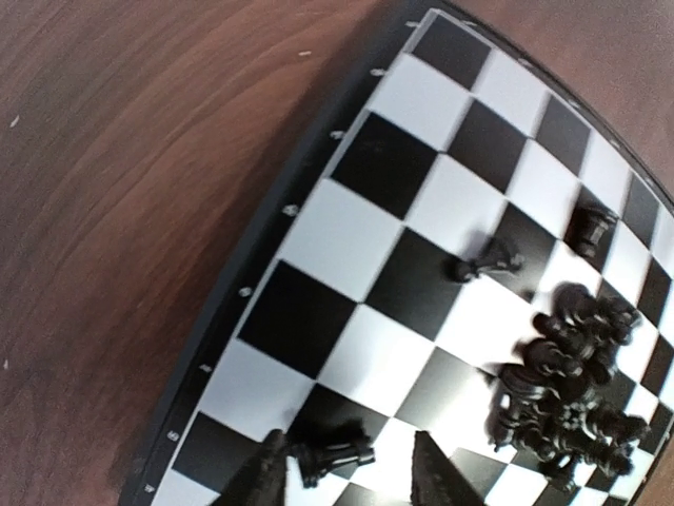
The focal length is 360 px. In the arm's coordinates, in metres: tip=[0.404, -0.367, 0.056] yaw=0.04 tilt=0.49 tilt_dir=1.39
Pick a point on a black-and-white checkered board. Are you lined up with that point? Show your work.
Black-and-white checkered board: at (464, 150)
Spot straight below the gripper: (341, 415)
Gap right in the picture ≈ 0.047 m
Gap up in the picture ≈ 0.098 m
Picture right, in the arm's axes = (cos(yaw), sin(yaw)) = (cos(0.04), sin(0.04)) = (0.999, 0.040)
Picture up, in the arm's axes = (-sin(yaw), cos(yaw)) = (-0.040, 0.999)
Move = gap right · picture right + gap up · picture up = 0.047 · (0.999, 0.040) + 0.098 · (-0.040, 0.999) = (0.043, 0.100) m
Goal = tip + move = (0.404, -0.367) + (0.043, 0.100) = (0.447, -0.267) m
Length of the move = √(0.043² + 0.100²) = 0.109 m
Lined up (within 0.02 m)? 0.109 ≥ 0.02, so no
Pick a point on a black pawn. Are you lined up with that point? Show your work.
Black pawn: at (595, 220)
Spot straight below the gripper: (341, 415)
Gap right in the picture ≈ 0.108 m
Gap up in the picture ≈ 0.073 m
Picture right, in the arm's axes = (cos(yaw), sin(yaw)) = (cos(0.04), sin(0.04)) = (0.999, 0.040)
Picture up, in the arm's axes = (-sin(yaw), cos(yaw)) = (-0.040, 0.999)
Move = gap right · picture right + gap up · picture up = 0.108 · (0.999, 0.040) + 0.073 · (-0.040, 0.999) = (0.105, 0.077) m
Goal = tip + move = (0.404, -0.367) + (0.105, 0.077) = (0.509, -0.290) m
Length of the move = √(0.105² + 0.077²) = 0.130 m
Lined up (within 0.02 m)? 0.130 ≥ 0.02, so no
